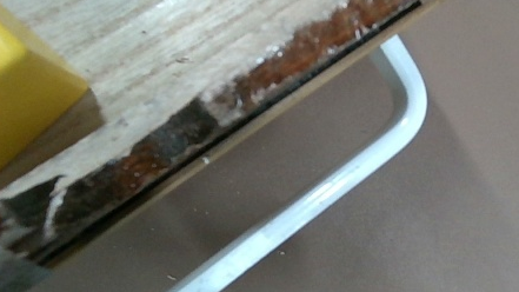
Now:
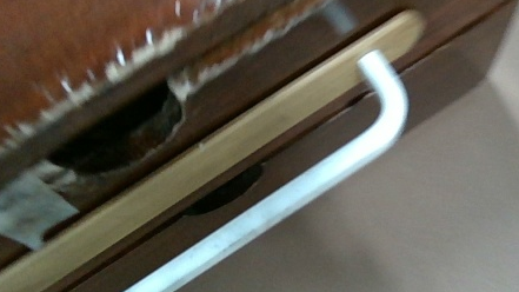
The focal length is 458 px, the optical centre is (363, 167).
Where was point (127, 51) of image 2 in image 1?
moved
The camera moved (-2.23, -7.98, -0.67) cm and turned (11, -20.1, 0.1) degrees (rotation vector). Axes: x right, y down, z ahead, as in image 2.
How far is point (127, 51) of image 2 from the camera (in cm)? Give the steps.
Same point in image 1: it moved, so can't triangulate
Estimated depth ≈ 10.9 cm
